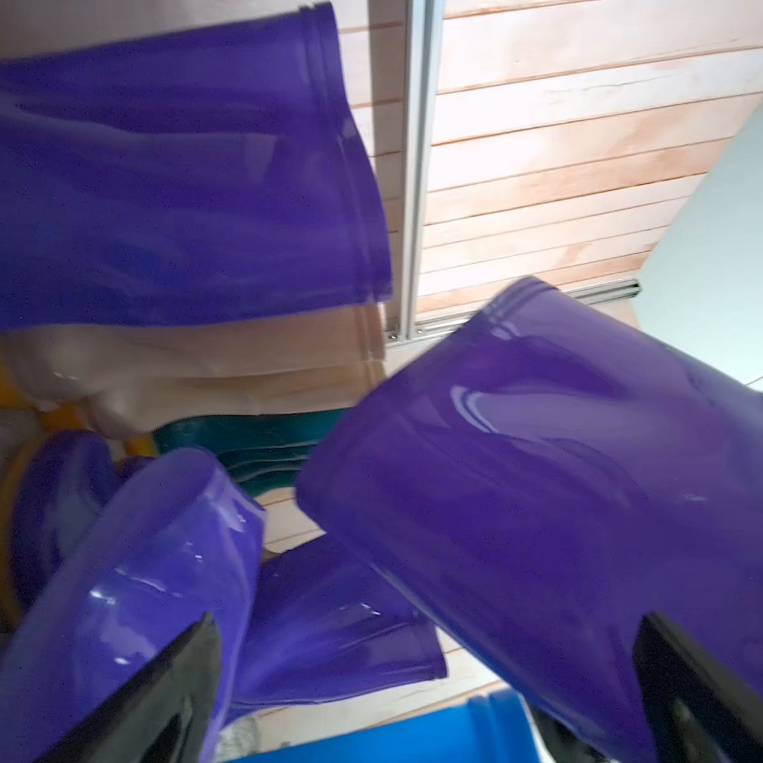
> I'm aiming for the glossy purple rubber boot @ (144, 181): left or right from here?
left
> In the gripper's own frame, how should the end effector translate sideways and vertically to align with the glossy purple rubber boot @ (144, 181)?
122 mm to the left, 80 mm up
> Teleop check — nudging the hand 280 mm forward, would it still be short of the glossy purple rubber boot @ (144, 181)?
no
